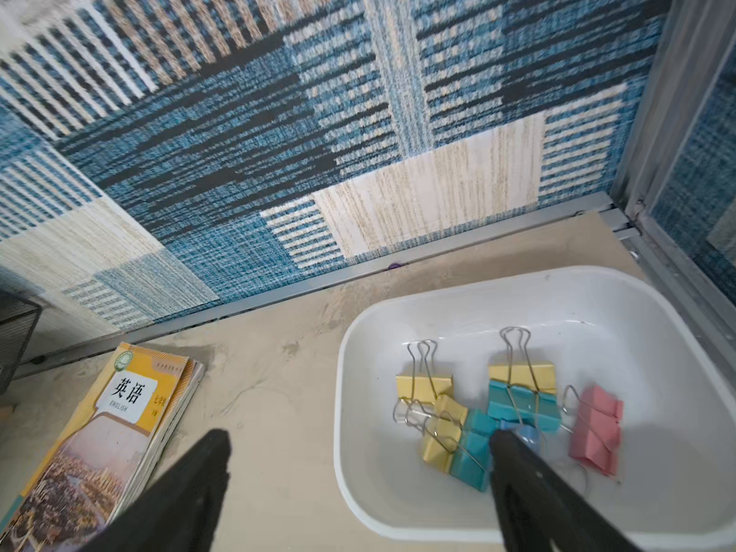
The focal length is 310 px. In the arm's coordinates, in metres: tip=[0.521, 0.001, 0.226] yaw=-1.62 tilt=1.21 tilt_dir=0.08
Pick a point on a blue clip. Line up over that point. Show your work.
Blue clip: at (500, 409)
Spot straight below the gripper: (446, 523)
Offset right in the picture: about 0.060 m
Offset up in the picture: about 0.069 m
Picture right, in the arm's axes = (cos(yaw), sin(yaw)) = (cos(-1.62), sin(-1.62)) = (-0.049, -0.999)
Picture up, in the arm's axes = (-sin(yaw), cos(yaw)) = (0.999, -0.049)
Move = offset right * picture right + offset up * picture up = 0.060 * (-0.049, -0.999) + 0.069 * (0.999, -0.049) = (0.066, -0.063) m
Goal = tip + move = (0.521, 0.001) + (0.066, -0.063) = (0.587, -0.062) m
Distance to move = sqrt(0.066^2 + (-0.063)^2) = 0.091 m
Lined up before the move (within 0.02 m)? 0.091 >= 0.02, so no
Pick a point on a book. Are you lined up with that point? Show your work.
Book: at (99, 462)
Spot straight below the gripper: (446, 523)
Offset right in the picture: about -0.391 m
Offset up in the picture: about 0.057 m
Picture right, in the arm's axes = (cos(yaw), sin(yaw)) = (cos(-1.62), sin(-1.62)) = (-0.049, -0.999)
Picture up, in the arm's axes = (-sin(yaw), cos(yaw)) = (0.999, -0.049)
Move = offset right * picture right + offset up * picture up = -0.391 * (-0.049, -0.999) + 0.057 * (0.999, -0.049) = (0.076, 0.388) m
Goal = tip + move = (0.521, 0.001) + (0.076, 0.388) = (0.597, 0.389) m
Distance to move = sqrt(0.076^2 + 0.388^2) = 0.395 m
Lined up (within 0.02 m)? 0.395 >= 0.02, so no
